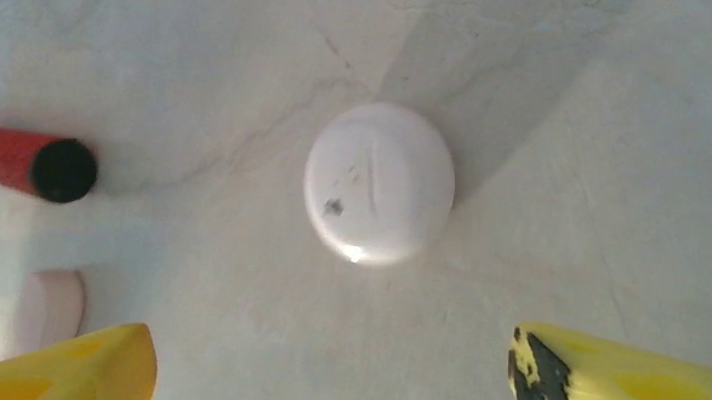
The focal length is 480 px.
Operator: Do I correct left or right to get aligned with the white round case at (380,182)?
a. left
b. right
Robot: b
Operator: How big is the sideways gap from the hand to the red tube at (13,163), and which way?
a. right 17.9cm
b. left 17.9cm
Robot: b
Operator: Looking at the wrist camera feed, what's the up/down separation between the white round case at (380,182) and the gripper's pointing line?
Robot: Up 0.8cm
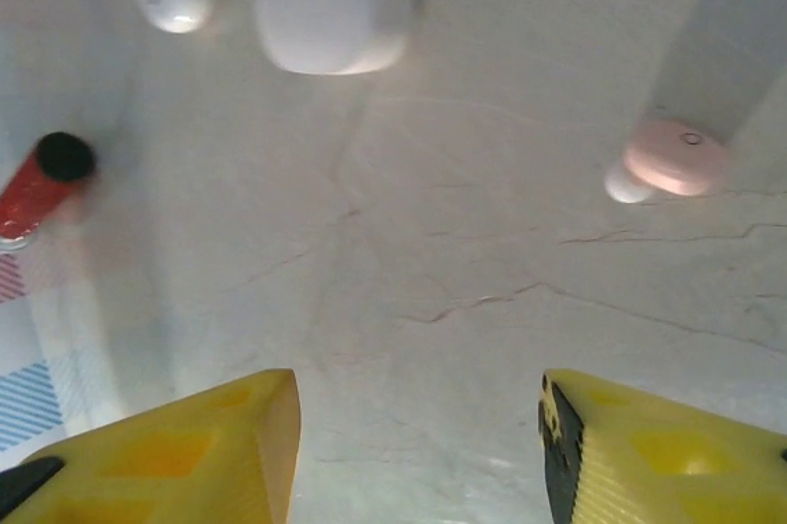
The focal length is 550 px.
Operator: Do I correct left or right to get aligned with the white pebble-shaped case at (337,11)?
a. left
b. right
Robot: a
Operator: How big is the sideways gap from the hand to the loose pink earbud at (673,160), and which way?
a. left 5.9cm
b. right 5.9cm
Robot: b
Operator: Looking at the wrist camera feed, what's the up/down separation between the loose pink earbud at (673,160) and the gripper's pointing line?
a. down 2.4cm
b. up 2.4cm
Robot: b
